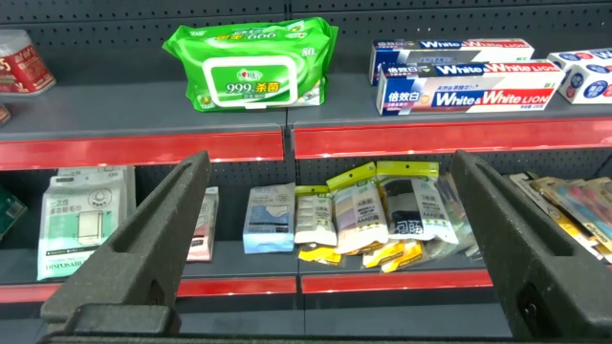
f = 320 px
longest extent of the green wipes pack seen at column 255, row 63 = 18.4 centimetres
